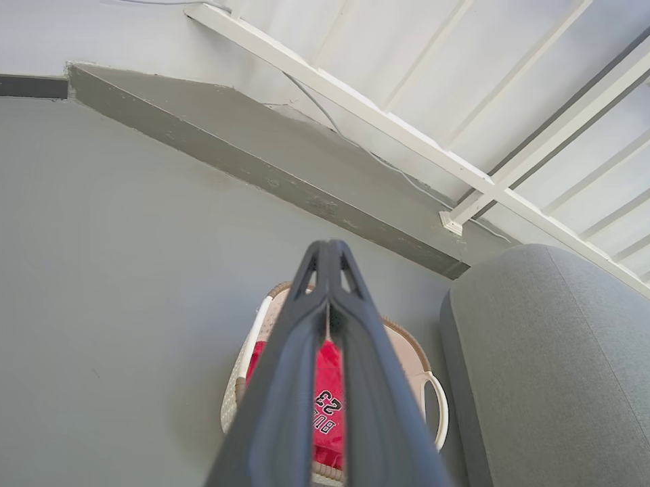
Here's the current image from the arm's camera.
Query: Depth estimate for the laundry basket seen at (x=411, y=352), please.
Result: 536mm
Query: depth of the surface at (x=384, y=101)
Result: 766mm
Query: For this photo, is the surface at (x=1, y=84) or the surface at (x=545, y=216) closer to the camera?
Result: the surface at (x=1, y=84)
